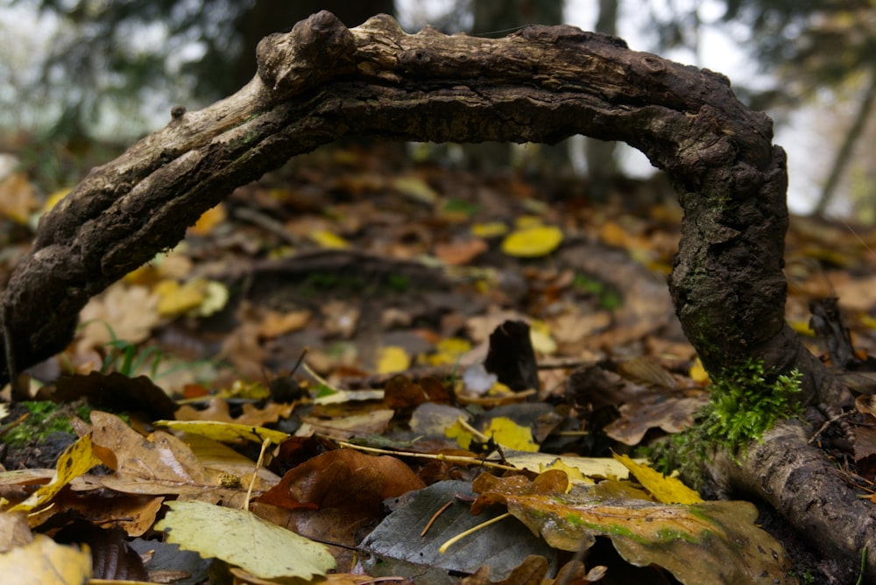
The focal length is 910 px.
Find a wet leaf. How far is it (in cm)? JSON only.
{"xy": [244, 541], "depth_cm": 32.6}
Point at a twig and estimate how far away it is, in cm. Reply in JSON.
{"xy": [427, 456], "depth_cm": 40.3}
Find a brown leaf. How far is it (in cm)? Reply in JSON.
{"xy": [343, 482], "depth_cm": 36.6}
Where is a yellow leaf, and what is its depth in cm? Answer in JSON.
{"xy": [224, 431], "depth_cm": 42.2}
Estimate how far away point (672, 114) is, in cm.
39.2
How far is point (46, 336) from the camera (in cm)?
49.1
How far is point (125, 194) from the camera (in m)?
0.433
